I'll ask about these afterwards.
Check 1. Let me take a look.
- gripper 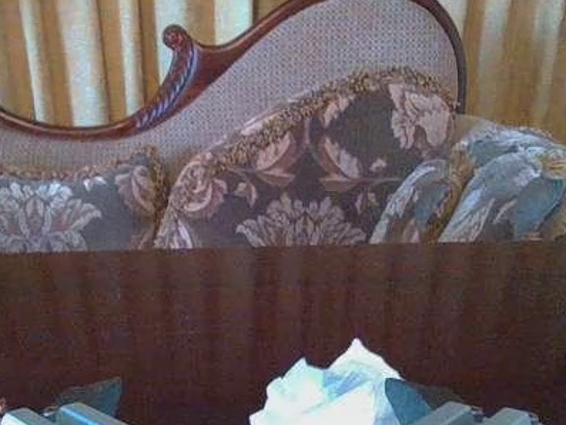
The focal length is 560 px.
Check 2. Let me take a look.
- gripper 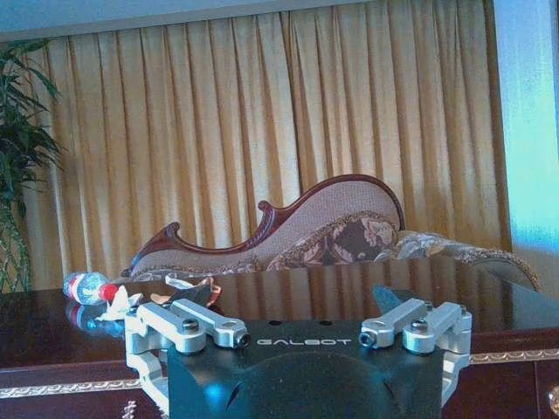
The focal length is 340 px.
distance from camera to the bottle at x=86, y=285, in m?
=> 0.69 meters
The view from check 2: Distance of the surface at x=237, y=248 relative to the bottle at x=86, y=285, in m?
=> 1.37 meters
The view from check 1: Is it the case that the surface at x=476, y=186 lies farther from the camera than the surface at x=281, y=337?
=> yes
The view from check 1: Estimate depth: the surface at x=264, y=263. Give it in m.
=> 0.44 meters
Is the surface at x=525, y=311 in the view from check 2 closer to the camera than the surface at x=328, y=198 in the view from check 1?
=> yes
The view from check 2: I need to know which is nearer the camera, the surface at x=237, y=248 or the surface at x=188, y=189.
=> the surface at x=237, y=248
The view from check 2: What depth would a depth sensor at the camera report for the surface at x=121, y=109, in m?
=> 2.57 meters
